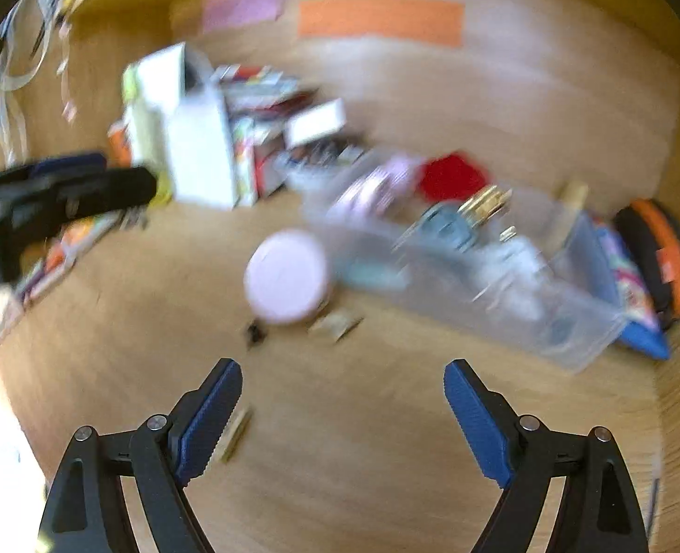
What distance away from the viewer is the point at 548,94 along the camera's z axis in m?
0.218

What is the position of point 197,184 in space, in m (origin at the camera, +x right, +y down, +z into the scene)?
(-0.193, -0.127, 0.344)

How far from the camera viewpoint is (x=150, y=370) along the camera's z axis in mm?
175

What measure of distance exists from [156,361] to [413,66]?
39.6 cm

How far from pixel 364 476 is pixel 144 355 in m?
0.182

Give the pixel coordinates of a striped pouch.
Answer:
(626, 276)

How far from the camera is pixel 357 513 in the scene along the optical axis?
4.60 inches

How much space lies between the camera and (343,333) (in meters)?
0.207

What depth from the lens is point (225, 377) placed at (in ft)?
0.288

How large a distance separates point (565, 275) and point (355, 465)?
27.8cm

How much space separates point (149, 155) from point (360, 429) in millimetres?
412

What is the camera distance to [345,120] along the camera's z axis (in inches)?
12.36

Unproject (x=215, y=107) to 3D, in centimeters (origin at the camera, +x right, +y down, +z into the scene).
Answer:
(-13.5, -18.7, 25.6)

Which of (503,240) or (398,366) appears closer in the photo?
(398,366)

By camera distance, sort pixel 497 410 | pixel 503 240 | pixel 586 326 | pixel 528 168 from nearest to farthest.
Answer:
pixel 497 410 < pixel 586 326 < pixel 503 240 < pixel 528 168

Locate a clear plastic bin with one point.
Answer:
[574,323]

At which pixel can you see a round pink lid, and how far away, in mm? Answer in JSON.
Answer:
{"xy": [286, 276], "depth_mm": 185}

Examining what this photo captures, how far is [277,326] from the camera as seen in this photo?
21.2 centimetres

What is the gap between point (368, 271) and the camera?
21.5 centimetres

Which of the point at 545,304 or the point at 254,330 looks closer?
the point at 545,304
